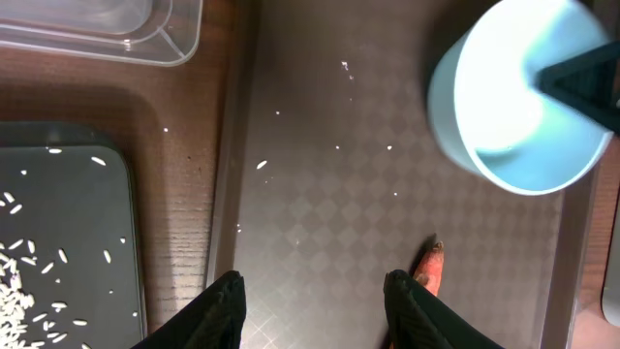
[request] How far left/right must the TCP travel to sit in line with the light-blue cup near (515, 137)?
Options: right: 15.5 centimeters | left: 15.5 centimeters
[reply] right: 15.5 centimeters
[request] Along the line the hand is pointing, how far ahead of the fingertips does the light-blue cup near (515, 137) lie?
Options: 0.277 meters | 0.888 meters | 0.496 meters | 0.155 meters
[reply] 0.155 meters
